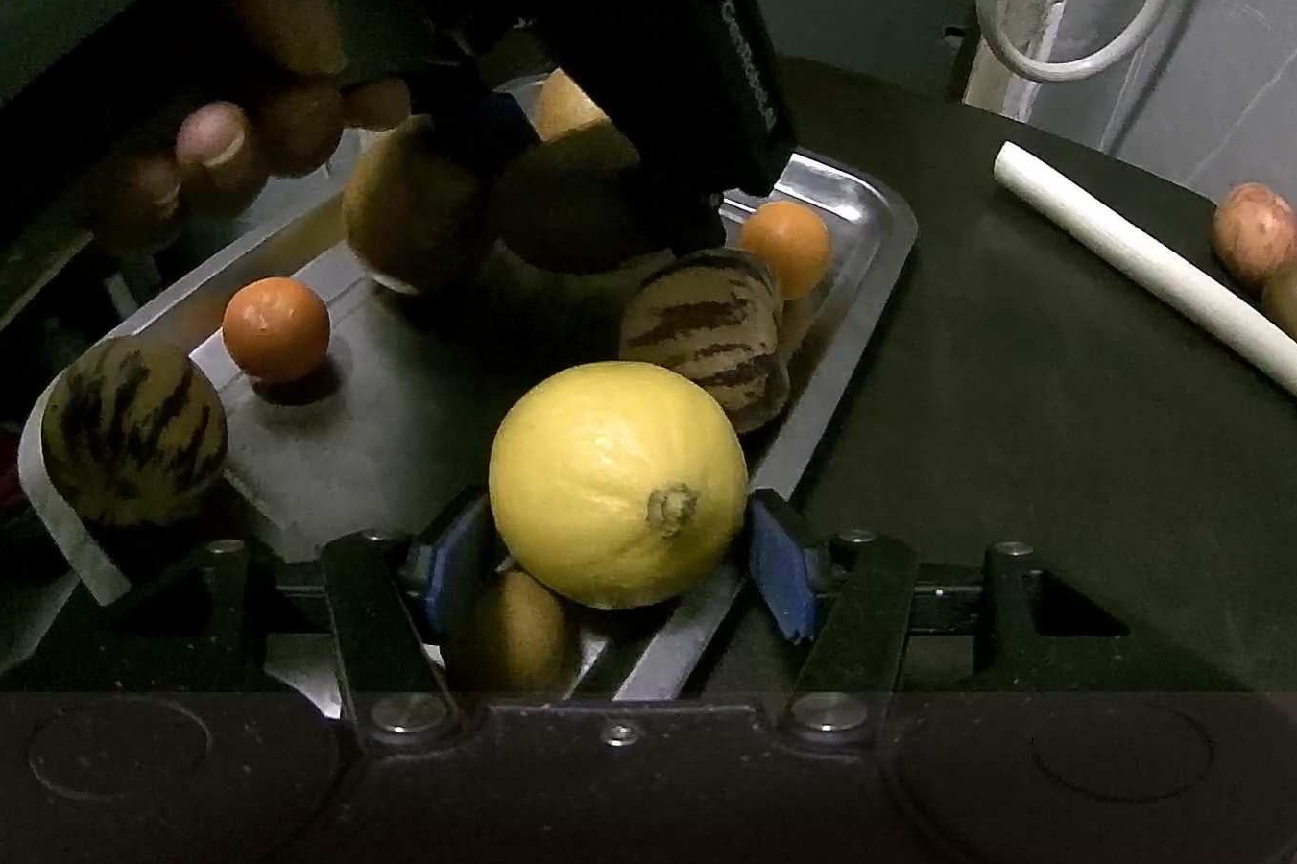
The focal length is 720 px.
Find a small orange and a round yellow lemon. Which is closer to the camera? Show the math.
Small orange: pixel (780, 231), depth ≈ 23.7 cm
Round yellow lemon: pixel (614, 466), depth ≈ 11.5 cm
Comparison: 11.5 < 23.7
Answer: round yellow lemon
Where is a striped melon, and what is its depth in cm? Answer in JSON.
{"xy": [134, 426], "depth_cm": 13.7}
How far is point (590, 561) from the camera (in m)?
0.115
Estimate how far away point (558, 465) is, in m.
0.117
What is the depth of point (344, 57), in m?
0.111
